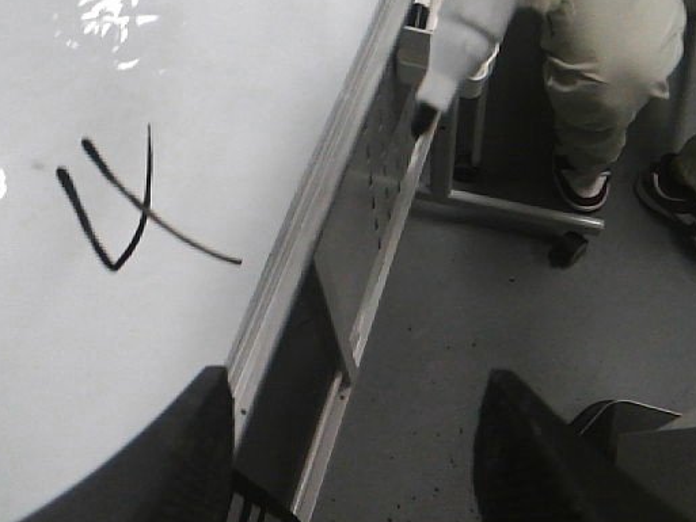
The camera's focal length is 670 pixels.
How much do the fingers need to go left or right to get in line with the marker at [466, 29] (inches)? From here, 0.9in to the right.
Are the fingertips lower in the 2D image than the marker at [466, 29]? Yes.
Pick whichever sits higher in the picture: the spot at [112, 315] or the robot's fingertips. The spot at [112, 315] is higher in the picture.
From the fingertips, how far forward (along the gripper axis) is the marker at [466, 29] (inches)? Roughly 1.9in ahead of the tips.
